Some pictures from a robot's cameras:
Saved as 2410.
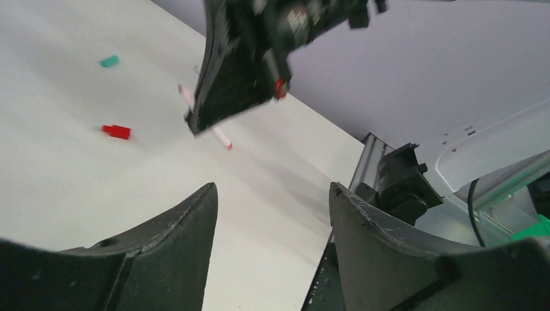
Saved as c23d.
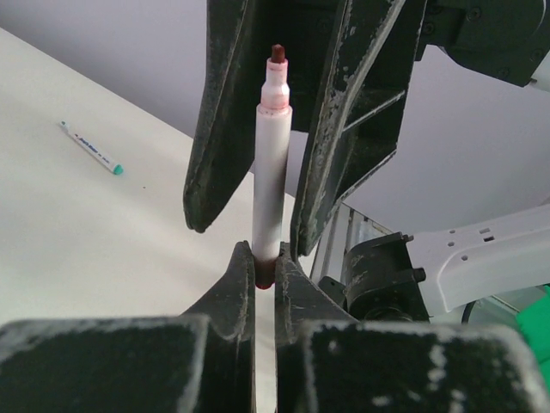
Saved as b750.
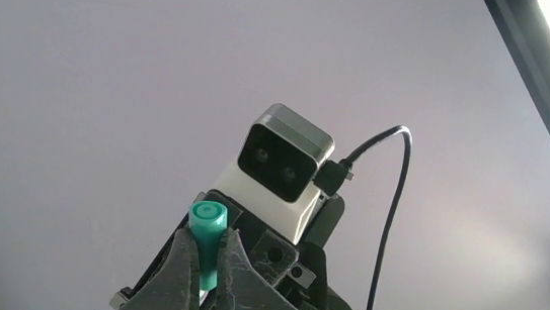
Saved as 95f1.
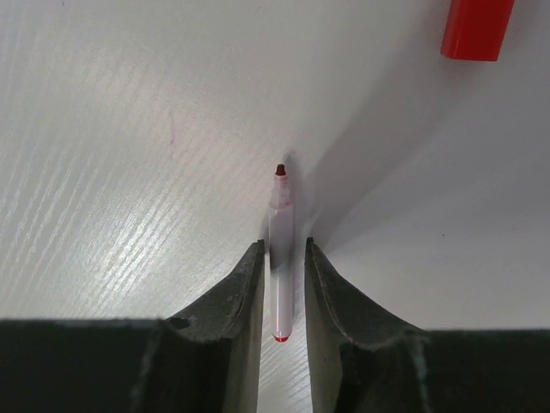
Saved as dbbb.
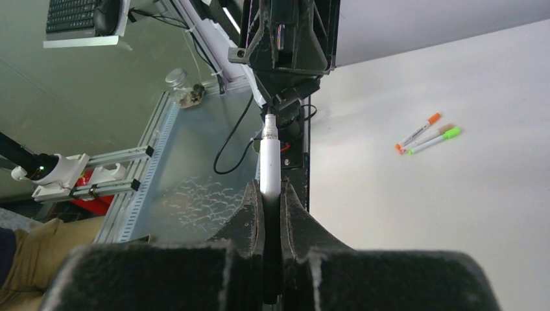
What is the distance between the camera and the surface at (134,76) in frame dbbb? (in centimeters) 137.8 cm
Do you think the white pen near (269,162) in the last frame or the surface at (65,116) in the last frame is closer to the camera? the white pen near (269,162) in the last frame
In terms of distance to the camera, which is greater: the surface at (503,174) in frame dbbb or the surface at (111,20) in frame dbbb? the surface at (111,20) in frame dbbb
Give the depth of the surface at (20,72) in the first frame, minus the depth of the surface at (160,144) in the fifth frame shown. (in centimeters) -50.7 cm
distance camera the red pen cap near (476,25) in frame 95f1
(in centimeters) 9.4 cm
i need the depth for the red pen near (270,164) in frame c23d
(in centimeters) 10.4 cm
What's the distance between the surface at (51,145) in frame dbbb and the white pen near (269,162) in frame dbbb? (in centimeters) 216.4 cm
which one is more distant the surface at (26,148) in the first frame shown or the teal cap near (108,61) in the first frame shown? the teal cap near (108,61) in the first frame shown
